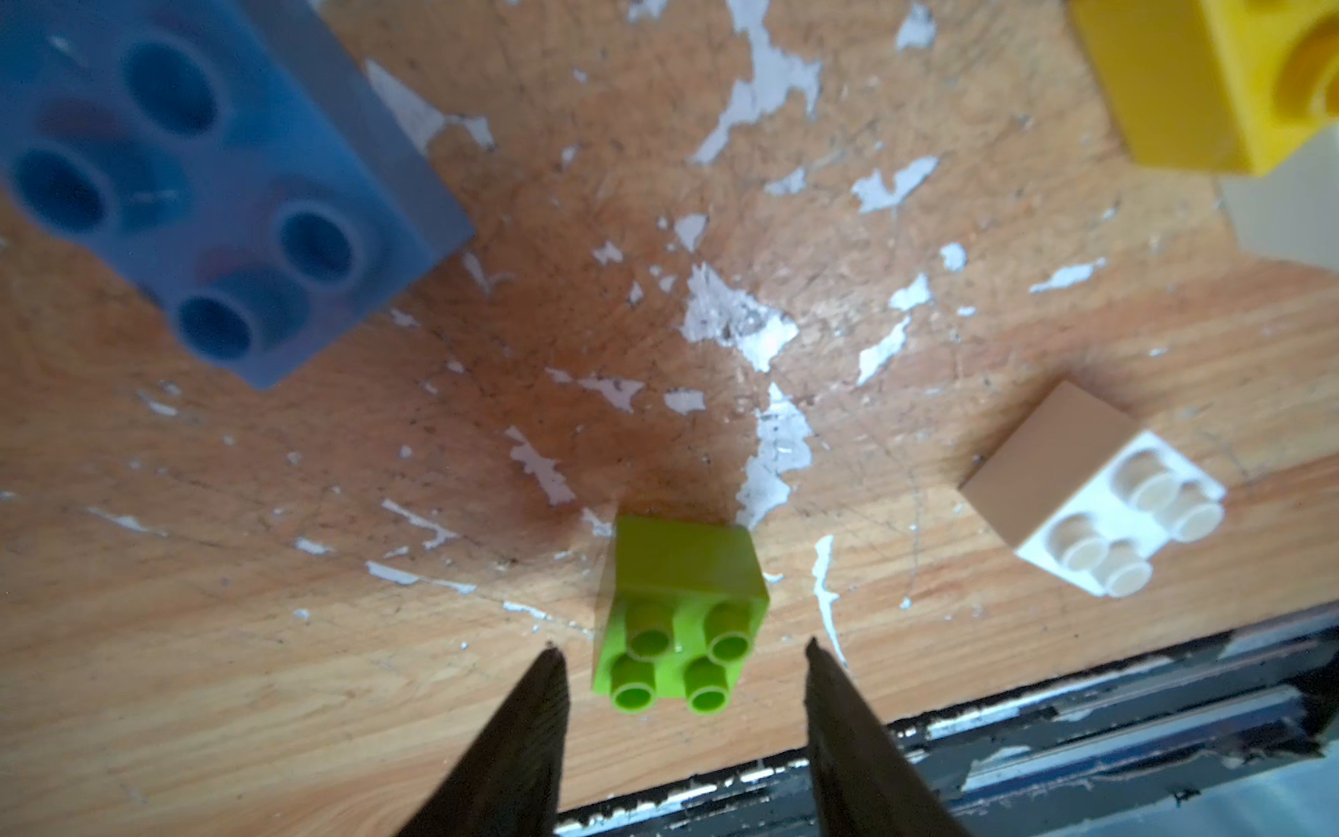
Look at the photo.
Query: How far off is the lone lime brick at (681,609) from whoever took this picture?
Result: 92 mm.
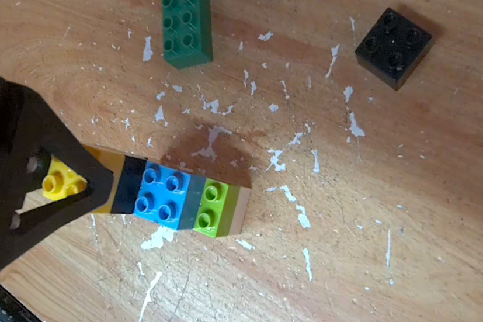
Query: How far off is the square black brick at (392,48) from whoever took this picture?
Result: 232 mm.
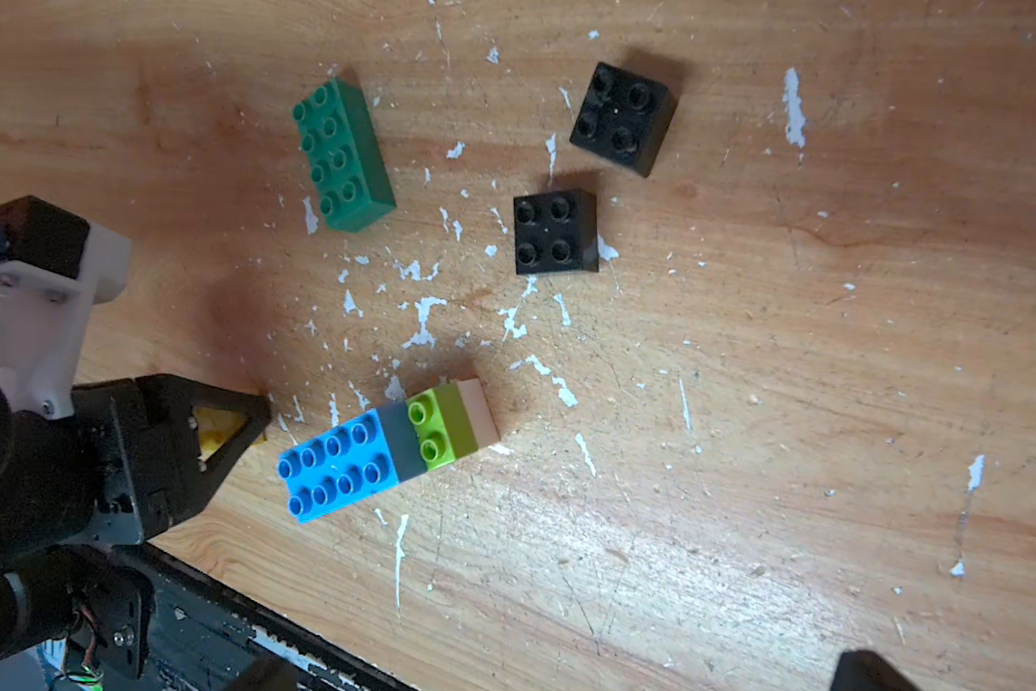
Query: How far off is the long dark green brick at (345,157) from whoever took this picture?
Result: 285 mm.
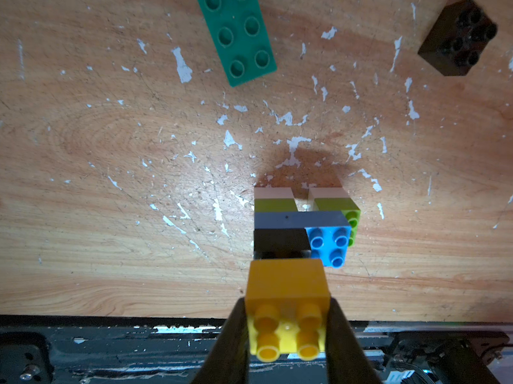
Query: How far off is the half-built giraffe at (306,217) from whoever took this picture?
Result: 143 mm.
